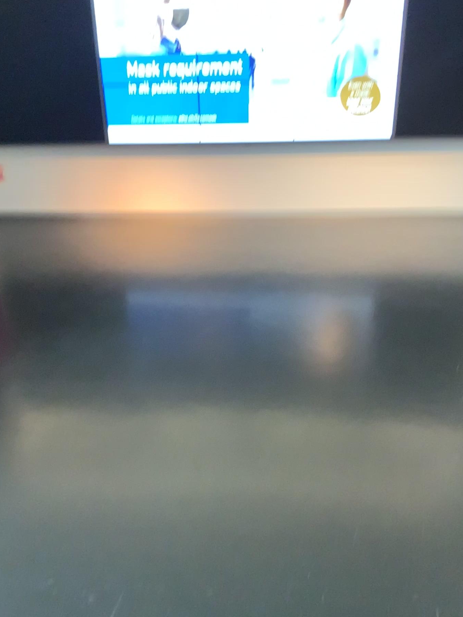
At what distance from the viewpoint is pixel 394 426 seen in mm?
2659

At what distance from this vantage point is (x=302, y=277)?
462cm

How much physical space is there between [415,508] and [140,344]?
6.34 ft

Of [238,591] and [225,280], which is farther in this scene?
[225,280]

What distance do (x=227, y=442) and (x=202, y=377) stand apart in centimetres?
60

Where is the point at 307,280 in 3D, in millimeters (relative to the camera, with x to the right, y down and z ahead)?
(631, -234, 4535)

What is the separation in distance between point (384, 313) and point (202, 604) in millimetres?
2531

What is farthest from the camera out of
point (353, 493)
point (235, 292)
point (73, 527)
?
point (235, 292)

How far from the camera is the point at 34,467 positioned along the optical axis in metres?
2.42

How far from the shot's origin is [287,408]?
281 centimetres

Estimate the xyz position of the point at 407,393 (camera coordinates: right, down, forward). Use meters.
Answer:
(0.94, 0.45, 2.92)

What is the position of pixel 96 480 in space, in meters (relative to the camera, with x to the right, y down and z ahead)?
(-0.58, 0.74, 2.34)

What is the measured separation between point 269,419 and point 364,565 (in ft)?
3.03

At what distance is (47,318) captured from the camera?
151 inches

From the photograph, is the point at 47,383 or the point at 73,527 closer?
the point at 73,527

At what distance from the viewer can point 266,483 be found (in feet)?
7.57

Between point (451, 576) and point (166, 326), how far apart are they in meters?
2.31

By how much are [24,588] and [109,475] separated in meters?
0.58

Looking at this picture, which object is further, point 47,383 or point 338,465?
point 47,383

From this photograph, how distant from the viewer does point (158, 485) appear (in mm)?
2305

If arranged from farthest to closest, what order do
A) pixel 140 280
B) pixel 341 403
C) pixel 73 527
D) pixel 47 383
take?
pixel 140 280 > pixel 47 383 > pixel 341 403 > pixel 73 527

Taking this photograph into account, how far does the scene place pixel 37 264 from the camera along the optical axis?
487 cm

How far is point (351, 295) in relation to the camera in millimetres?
4167
